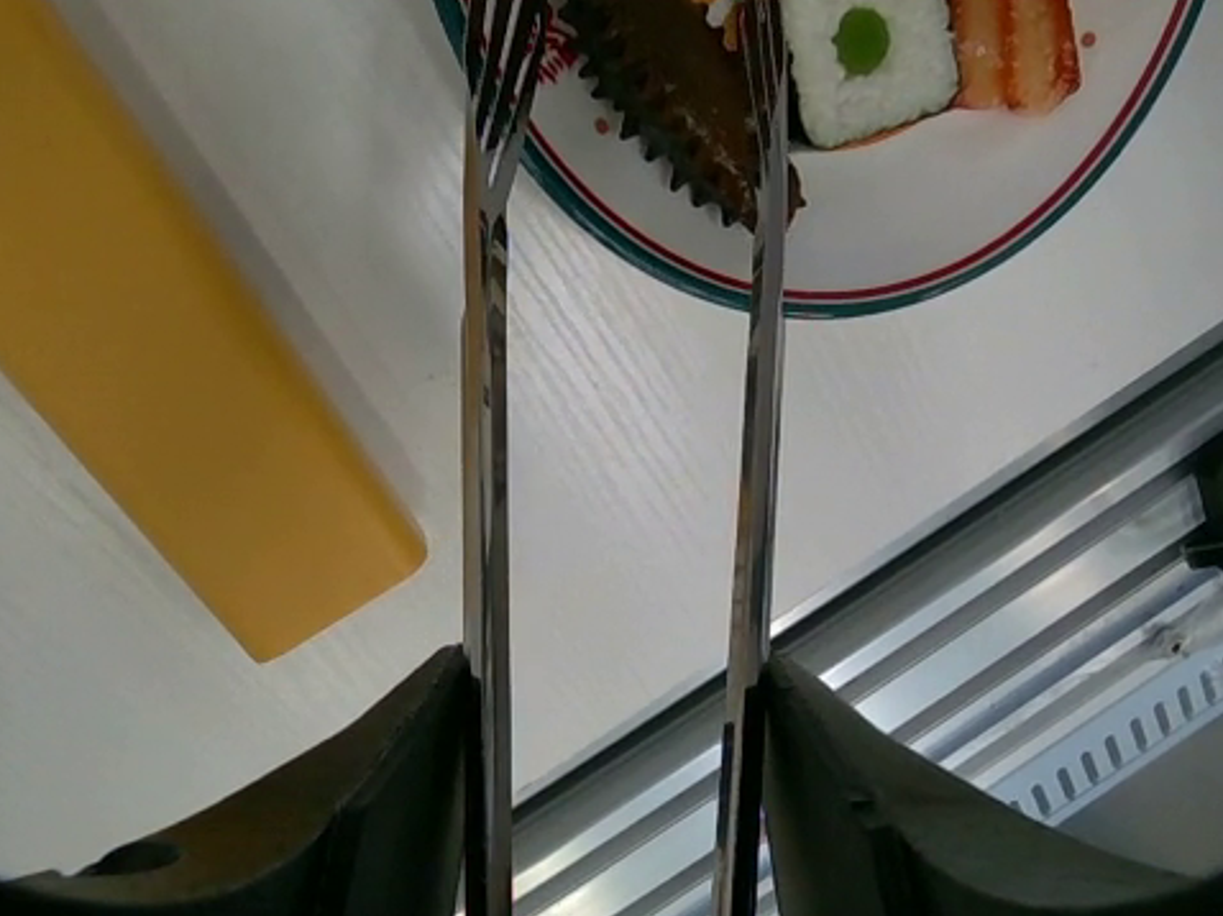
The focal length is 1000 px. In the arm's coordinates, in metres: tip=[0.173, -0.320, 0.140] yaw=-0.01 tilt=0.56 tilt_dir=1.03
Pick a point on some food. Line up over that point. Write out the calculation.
Food: at (866, 3)
Going straight down, the gripper lands at: (479, 444)
Offset right in the image ≈ 0.087 m
Offset up in the image ≈ 0.104 m
Image right, in the arm's axes = (cos(yaw), sin(yaw)) = (cos(-0.01), sin(-0.01)) = (1.000, -0.010)
Image up, in the arm's axes = (-sin(yaw), cos(yaw)) = (0.010, 1.000)
Move = offset right × image right + offset up × image up = 0.087 × (1.000, -0.010) + 0.104 × (0.010, 1.000) = (0.088, 0.103) m
New position = tip + move = (0.173, -0.320) + (0.088, 0.103) = (0.261, -0.217) m
Length of the move = √(0.088² + 0.103²) = 0.135 m
Lined up before the move (within 0.02 m)? 0.135 ≥ 0.02, so no
